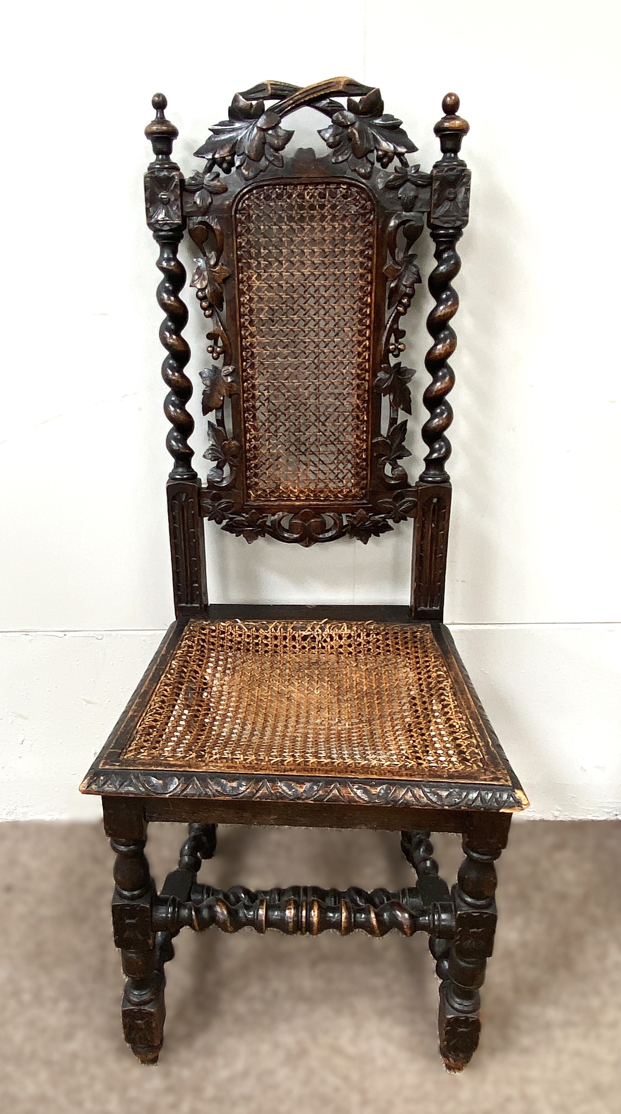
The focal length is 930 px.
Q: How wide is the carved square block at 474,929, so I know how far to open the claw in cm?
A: Roughly 4.9 centimeters.
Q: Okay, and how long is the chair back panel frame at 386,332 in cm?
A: Roughly 58.2 centimeters.
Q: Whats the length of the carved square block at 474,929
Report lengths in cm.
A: Roughly 8.5 centimeters.
